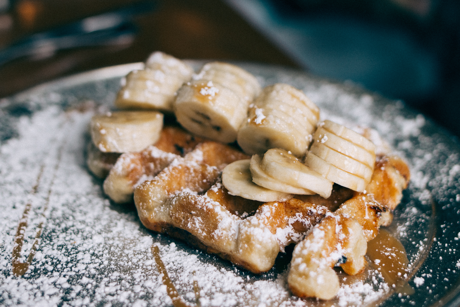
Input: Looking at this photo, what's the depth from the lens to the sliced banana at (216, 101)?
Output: 22.8 centimeters
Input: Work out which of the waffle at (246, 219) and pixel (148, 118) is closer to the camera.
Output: The waffle at (246, 219)
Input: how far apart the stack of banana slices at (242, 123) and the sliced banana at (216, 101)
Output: 1.6 centimeters
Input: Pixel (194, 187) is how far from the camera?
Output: 23.4 centimeters
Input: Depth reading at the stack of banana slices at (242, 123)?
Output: 23.4 centimeters
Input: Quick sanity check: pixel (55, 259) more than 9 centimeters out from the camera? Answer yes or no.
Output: Yes
